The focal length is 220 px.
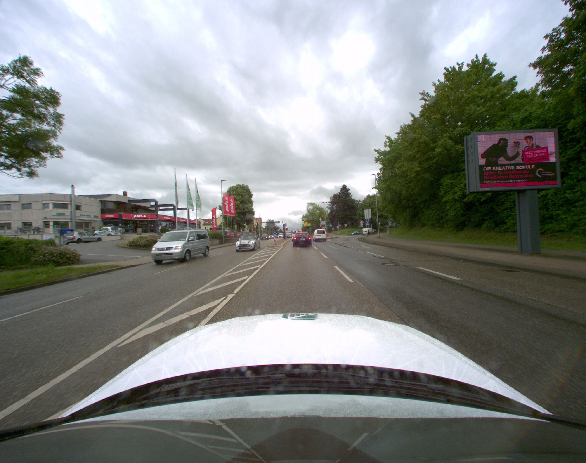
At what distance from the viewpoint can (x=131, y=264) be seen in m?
13.5

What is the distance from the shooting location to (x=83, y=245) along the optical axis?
23.4m

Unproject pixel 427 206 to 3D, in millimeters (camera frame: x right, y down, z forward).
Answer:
(17100, -3011, 28730)

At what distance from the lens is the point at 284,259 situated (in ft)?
39.4

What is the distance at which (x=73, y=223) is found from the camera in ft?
116

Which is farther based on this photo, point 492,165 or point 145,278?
point 492,165

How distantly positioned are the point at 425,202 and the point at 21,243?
37.0 metres

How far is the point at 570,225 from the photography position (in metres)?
12.9

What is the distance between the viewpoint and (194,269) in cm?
1018

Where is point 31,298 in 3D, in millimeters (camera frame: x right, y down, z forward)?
(-7620, 1937, 6280)

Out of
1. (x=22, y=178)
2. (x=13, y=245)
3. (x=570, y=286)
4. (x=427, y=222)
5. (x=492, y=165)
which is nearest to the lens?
(x=570, y=286)

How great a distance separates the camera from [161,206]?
51963mm

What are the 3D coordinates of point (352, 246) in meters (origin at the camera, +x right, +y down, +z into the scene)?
(5.02, 1.47, 19.77)

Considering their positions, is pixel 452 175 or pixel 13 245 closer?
pixel 13 245

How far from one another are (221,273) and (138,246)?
18223 mm

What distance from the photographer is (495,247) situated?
1290 centimetres

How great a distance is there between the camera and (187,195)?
26.6 meters

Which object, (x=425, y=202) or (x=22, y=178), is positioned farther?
(x=425, y=202)

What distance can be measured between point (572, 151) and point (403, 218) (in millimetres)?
24122

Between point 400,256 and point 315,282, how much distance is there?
7.68 metres

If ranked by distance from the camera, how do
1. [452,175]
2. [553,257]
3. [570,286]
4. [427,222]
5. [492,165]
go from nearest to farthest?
[570,286] < [553,257] < [492,165] < [452,175] < [427,222]

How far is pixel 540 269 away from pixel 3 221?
5884 cm

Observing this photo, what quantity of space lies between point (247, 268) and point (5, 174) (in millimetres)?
8378
